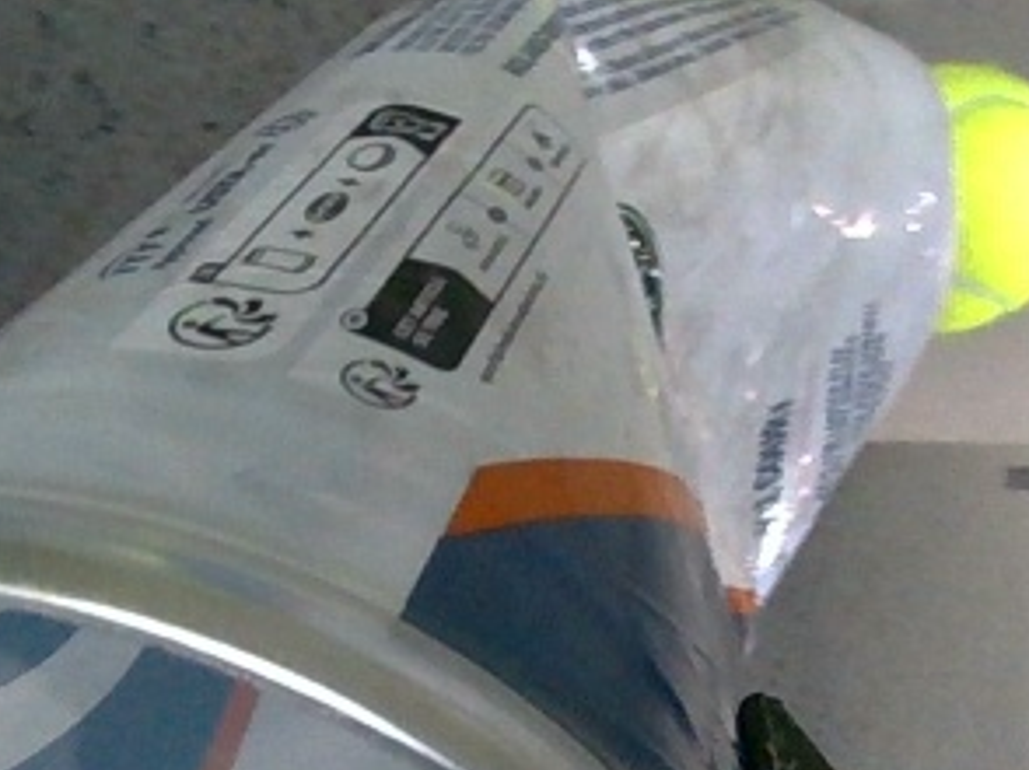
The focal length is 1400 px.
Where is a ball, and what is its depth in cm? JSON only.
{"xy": [1023, 180], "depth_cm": 32.9}
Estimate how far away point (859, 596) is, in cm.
42.2
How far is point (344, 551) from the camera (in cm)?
7.2
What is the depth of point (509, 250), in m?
0.102
